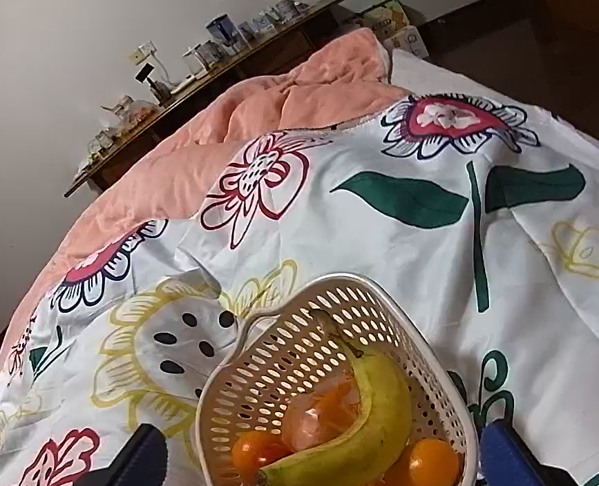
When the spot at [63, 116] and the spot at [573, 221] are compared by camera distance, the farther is the spot at [63, 116].
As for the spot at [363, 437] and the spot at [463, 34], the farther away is the spot at [463, 34].
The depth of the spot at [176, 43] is 99 inches.
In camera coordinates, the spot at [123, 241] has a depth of 22 inches.
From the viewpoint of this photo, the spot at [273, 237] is 18 inches away.
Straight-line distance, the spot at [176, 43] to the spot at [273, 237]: 101 inches.
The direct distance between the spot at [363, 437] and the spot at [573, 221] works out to 10 inches.
